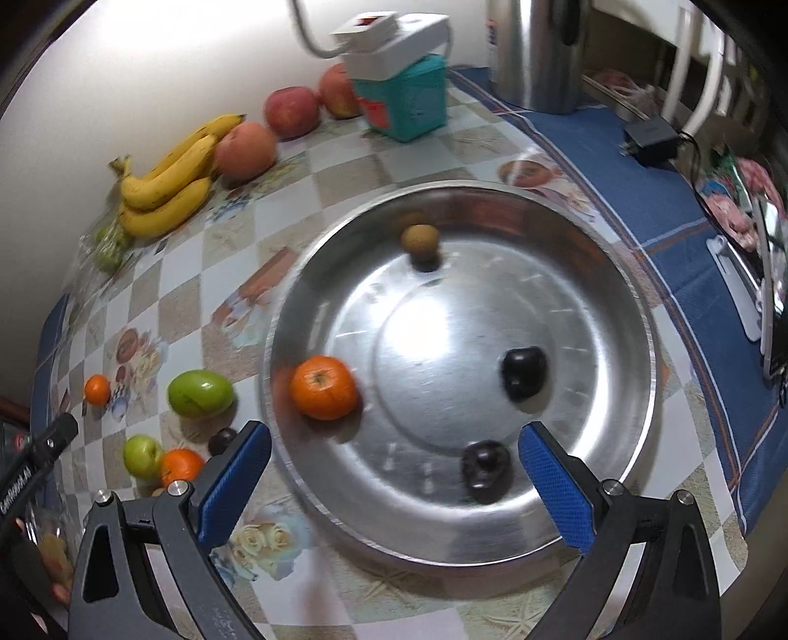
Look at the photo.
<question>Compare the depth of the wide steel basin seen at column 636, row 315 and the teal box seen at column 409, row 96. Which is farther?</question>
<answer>The teal box.</answer>
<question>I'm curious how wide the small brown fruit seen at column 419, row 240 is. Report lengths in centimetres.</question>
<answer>2.4 centimetres.</answer>
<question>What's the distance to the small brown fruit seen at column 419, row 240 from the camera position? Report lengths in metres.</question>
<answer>0.185 metres.</answer>
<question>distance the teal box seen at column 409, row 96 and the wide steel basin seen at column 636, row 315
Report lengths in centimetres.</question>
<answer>25.2 centimetres.</answer>
